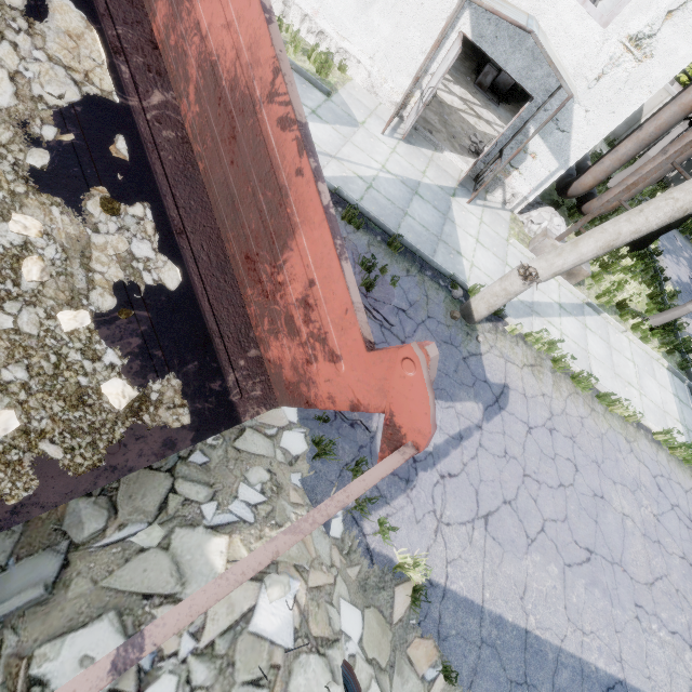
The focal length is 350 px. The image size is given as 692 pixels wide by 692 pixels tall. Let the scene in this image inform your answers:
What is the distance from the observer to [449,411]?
586cm

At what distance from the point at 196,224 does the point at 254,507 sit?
8.79ft

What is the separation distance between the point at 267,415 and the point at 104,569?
6.73ft

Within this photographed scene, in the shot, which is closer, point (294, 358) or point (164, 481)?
point (294, 358)

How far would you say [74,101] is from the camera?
2.34 m

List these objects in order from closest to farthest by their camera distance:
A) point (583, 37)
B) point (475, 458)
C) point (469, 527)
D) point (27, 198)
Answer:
point (27, 198) < point (469, 527) < point (475, 458) < point (583, 37)

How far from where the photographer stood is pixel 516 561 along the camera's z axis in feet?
17.0

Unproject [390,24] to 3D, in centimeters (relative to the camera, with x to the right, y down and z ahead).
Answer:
(110, -791, 851)

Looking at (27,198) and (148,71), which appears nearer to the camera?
(27,198)

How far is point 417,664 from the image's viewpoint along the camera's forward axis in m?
3.89

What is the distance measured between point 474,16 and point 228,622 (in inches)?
459

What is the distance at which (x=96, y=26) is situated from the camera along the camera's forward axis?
2504 millimetres

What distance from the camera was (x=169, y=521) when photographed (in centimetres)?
308

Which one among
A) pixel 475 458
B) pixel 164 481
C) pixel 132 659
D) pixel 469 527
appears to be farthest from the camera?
pixel 475 458

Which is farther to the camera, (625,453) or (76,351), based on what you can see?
(625,453)

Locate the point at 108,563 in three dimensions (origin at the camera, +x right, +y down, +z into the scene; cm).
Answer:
(-190, 175, 277)

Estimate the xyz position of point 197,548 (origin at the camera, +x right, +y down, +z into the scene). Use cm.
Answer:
(-127, 173, 296)

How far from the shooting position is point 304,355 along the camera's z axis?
242 cm

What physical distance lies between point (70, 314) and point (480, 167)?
1101 centimetres

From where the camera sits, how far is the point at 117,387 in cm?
227

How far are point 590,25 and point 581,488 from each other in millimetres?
9641

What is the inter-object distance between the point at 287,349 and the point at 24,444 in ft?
5.38

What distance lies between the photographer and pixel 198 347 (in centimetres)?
268
